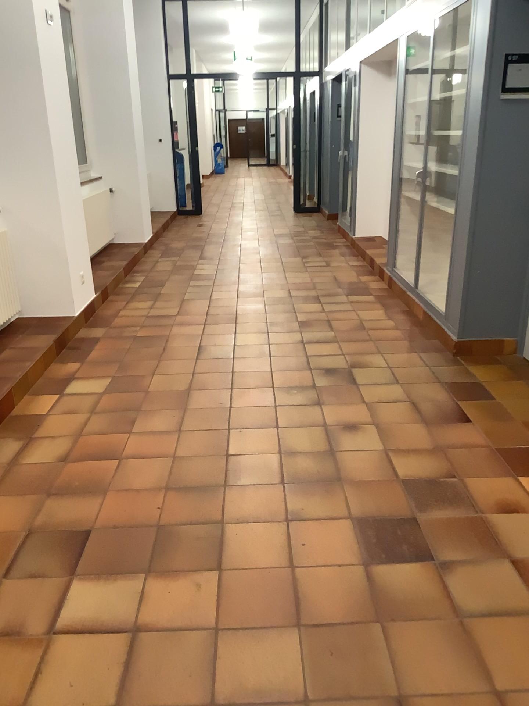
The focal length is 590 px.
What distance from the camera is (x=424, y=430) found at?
290 centimetres

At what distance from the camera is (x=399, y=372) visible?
3574 mm

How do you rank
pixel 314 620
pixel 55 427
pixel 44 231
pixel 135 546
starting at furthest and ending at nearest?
pixel 44 231, pixel 55 427, pixel 135 546, pixel 314 620

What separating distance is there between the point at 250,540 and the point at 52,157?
10.5 ft

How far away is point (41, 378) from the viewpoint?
3627mm

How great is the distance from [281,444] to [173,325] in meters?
1.98

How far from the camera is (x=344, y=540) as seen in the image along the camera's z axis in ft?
7.00

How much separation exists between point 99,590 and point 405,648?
98cm

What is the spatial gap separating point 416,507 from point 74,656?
4.36 ft

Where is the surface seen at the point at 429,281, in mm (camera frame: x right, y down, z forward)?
(1259, -483, 4438)

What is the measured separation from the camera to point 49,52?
4031mm

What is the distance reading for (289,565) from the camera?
2023mm

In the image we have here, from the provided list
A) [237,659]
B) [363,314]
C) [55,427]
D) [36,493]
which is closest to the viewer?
[237,659]

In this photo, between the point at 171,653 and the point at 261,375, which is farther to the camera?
the point at 261,375

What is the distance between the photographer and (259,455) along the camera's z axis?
273 centimetres

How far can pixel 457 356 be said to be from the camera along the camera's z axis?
3791mm

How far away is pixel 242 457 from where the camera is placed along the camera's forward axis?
8.88 ft

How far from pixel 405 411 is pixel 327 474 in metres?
0.75

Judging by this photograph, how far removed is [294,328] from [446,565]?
2.58m

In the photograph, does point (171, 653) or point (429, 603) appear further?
point (429, 603)

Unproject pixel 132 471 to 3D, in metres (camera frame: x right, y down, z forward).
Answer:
(-0.58, 0.56, 2.61)

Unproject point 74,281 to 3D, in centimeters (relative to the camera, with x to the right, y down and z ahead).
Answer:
(-144, -49, 449)
